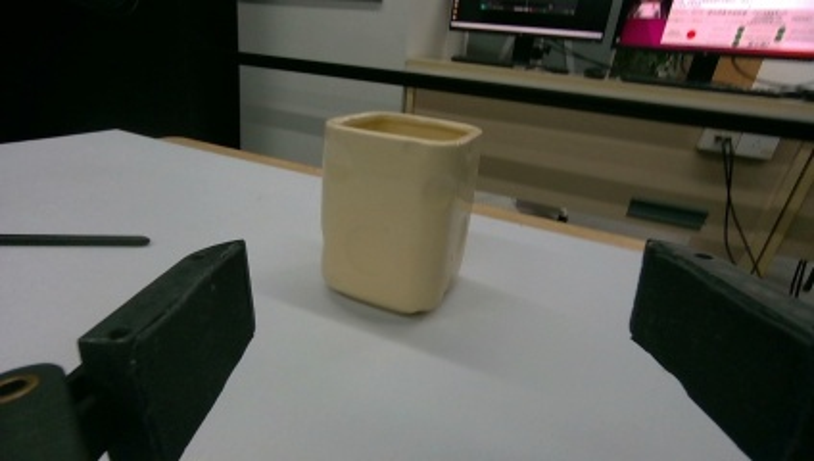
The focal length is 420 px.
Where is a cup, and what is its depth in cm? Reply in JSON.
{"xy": [400, 210], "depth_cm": 22.4}
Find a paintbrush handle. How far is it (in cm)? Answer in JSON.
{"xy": [73, 239], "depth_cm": 29.7}
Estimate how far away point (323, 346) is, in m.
0.224
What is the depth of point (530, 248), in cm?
37.0
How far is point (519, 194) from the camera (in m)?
1.445
